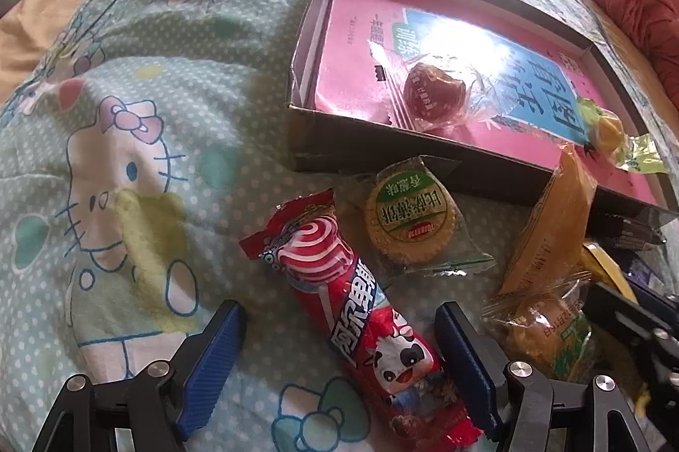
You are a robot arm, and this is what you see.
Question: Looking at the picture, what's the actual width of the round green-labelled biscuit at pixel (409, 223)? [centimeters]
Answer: 3.3

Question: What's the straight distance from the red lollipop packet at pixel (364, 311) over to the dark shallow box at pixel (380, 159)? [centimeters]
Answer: 6.3

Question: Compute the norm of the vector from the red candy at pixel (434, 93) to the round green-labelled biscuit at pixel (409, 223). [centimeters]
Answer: 6.7

